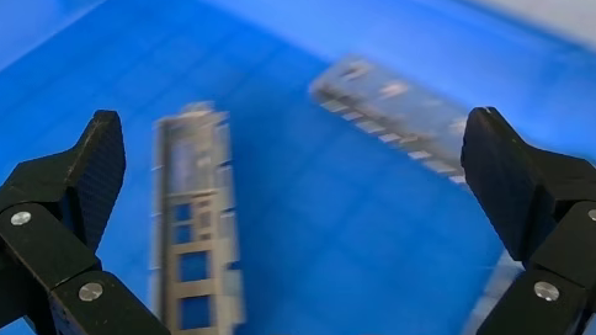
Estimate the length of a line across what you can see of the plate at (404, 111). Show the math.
Physical size ≈ 3.5 cm
Edge pixels: (383, 140), (414, 84)
Size in pixels = √((414 − 383)² + (140 − 84)²) = 64 px
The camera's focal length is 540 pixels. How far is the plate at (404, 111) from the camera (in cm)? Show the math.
Distance = focal length × physical size / size in pixels = 540 × 3.5 / 64 = 29.5 cm
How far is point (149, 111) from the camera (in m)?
0.302
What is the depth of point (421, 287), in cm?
22.9
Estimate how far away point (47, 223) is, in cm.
10.2
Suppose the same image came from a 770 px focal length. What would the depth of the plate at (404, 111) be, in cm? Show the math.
Distance = focal length × physical size / size in pixels = 770 × 3.5 / 64 = 42.1 cm
